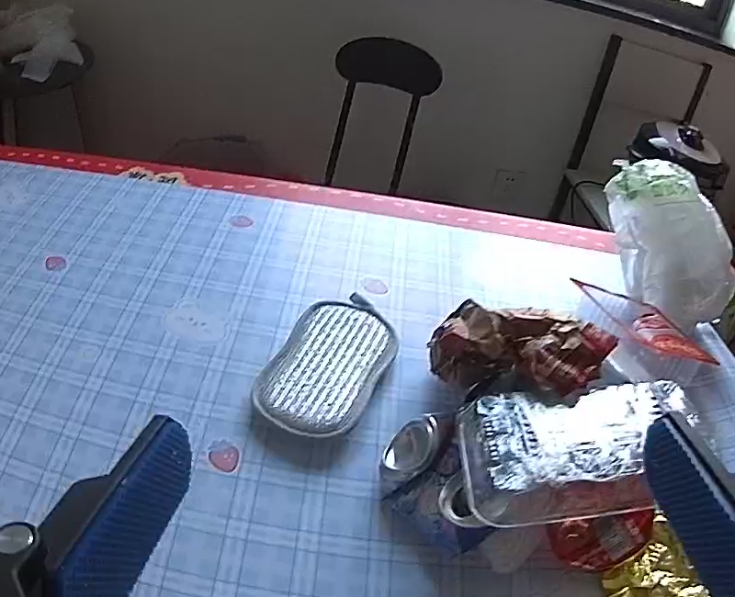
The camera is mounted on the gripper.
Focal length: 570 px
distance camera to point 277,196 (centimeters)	70.5
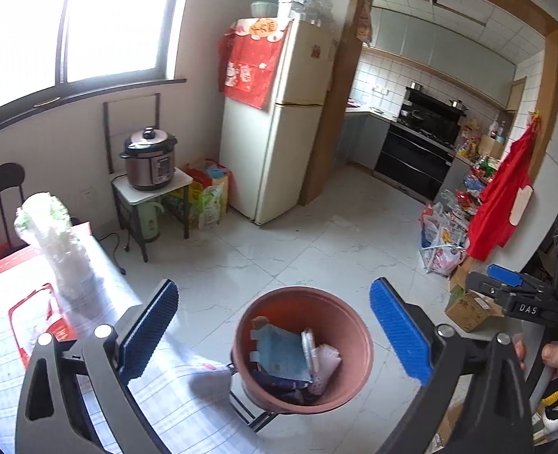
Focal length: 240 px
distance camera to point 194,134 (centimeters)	151.6
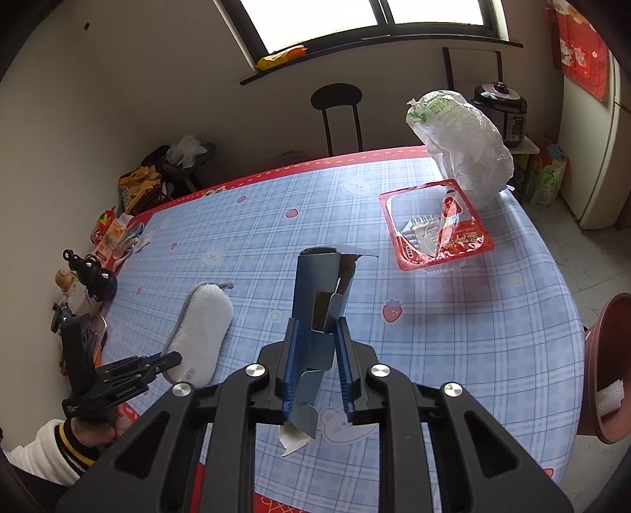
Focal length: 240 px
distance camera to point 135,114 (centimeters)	102.0
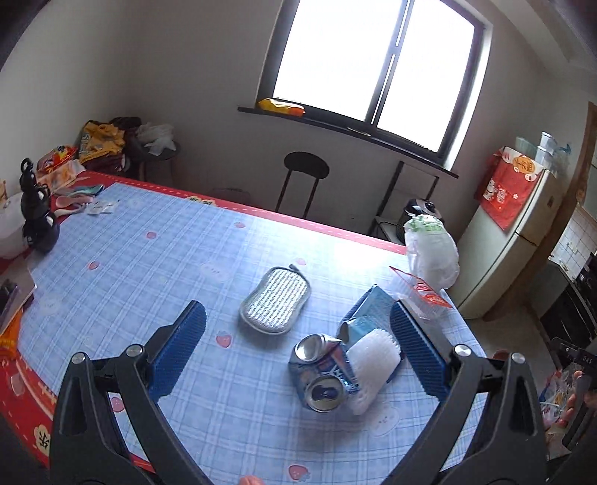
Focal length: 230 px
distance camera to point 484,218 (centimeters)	131.5
